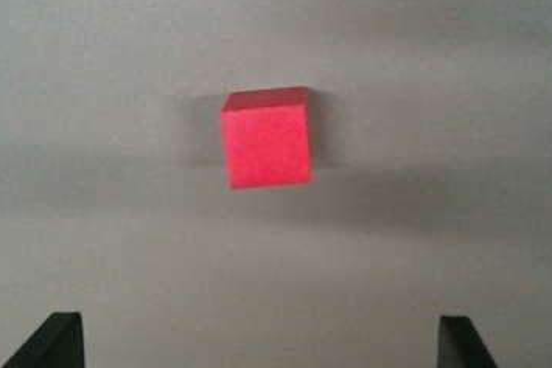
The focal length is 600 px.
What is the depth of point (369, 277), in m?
0.29
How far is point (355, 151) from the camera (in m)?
0.28
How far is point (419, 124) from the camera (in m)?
0.27
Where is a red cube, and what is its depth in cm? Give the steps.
Position in the image: (266, 123)
Edges: (263, 91), (269, 185)
Size in the image = sqrt((269 - 263)^2 + (185 - 91)^2) = 94 px
Physical size: about 4.0 cm
Distance = focal length * physical size / size in the image = 600 * 4.0 / 94 = 25.5 cm
